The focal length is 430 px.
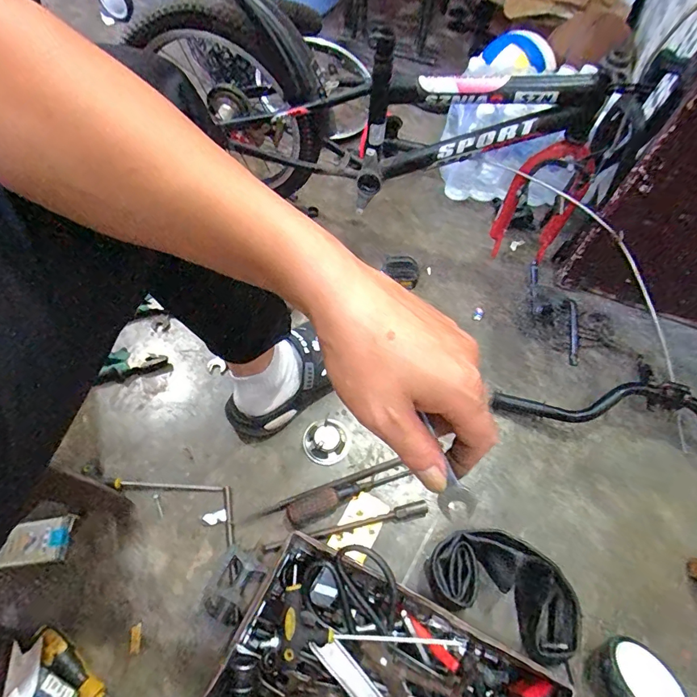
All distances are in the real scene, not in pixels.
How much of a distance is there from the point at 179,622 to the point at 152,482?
19.5cm

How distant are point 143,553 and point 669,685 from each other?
696 mm

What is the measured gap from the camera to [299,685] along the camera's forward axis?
20.11 inches

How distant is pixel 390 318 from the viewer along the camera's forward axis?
0.220 m

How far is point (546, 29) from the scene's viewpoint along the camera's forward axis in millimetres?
1233

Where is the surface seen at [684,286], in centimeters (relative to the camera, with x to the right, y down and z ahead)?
(66.0, -12.2, 85.0)

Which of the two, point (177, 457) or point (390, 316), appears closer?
point (390, 316)

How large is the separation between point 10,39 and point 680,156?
779mm

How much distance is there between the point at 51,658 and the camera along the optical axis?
0.514 meters

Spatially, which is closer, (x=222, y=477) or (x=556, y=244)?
(x=222, y=477)

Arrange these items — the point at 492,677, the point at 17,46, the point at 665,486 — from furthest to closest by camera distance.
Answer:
the point at 665,486, the point at 492,677, the point at 17,46

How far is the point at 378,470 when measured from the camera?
0.685 m

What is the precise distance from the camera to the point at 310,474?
68.0 centimetres

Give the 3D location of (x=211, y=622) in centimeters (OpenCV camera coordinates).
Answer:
(-18.1, 36.1, 57.0)

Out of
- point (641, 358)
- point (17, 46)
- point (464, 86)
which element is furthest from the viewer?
point (641, 358)

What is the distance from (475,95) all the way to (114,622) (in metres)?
0.895

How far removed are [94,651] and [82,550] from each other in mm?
127

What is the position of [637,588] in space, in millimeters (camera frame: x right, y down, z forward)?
(424, 353, 636)

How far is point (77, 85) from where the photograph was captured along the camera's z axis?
21.6cm

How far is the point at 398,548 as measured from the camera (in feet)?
2.097

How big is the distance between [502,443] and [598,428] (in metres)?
0.178

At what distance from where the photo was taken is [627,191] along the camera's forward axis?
2.413 ft
